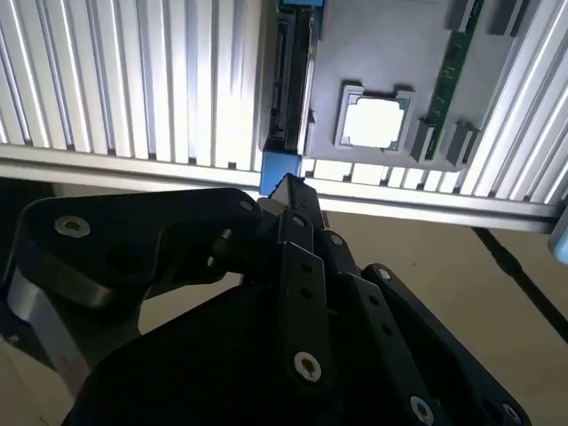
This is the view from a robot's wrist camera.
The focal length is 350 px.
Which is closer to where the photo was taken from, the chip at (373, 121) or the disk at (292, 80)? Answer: The disk.
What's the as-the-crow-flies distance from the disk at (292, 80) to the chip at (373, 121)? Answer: Approx. 166 millimetres.
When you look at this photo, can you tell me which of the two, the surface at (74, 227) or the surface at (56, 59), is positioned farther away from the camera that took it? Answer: The surface at (56, 59).
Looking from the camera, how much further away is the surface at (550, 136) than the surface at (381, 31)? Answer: Approx. 48 millimetres.
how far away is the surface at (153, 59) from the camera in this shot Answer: Approx. 311 millimetres.
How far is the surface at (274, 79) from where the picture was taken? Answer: Approx. 173 millimetres.
